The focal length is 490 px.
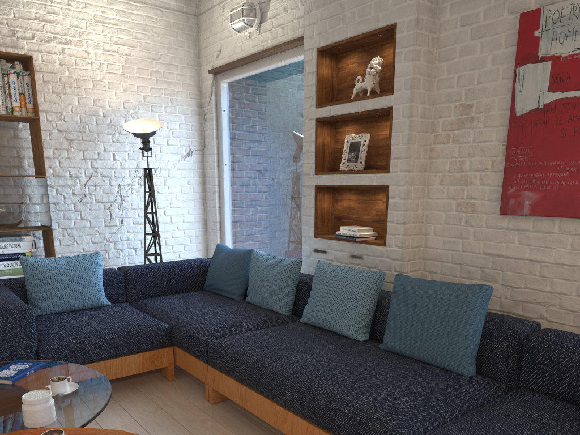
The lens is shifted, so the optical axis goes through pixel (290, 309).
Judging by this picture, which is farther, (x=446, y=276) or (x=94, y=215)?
(x=94, y=215)

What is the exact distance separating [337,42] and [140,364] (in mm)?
2386

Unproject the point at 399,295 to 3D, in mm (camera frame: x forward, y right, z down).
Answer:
(2540, 561, -70)

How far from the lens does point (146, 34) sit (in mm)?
4461

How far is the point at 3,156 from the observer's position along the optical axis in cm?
396

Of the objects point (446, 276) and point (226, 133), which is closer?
point (446, 276)

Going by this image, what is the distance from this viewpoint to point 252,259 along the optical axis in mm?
3621

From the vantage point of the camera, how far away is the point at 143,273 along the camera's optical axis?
382 cm

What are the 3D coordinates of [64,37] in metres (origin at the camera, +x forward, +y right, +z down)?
(4.07, -1.86, -2.24)

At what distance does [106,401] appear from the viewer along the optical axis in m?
2.00

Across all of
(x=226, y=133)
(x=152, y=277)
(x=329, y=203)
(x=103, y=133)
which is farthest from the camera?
(x=226, y=133)

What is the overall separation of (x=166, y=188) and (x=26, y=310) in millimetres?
2517

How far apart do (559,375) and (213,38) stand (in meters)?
4.16

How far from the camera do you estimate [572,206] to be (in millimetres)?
2311

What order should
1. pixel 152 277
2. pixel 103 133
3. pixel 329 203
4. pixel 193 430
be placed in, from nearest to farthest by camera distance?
pixel 193 430 → pixel 329 203 → pixel 152 277 → pixel 103 133

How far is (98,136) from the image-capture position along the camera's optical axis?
437cm

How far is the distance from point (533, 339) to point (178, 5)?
437 centimetres

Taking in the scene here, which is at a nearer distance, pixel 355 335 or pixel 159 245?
pixel 355 335

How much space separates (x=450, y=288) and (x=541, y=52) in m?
1.19

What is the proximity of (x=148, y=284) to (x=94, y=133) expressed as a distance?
1.57 meters

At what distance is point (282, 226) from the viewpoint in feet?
14.2

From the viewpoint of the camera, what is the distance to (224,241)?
5.02 meters

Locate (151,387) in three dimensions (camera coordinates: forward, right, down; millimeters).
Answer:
(3172, -889, 502)
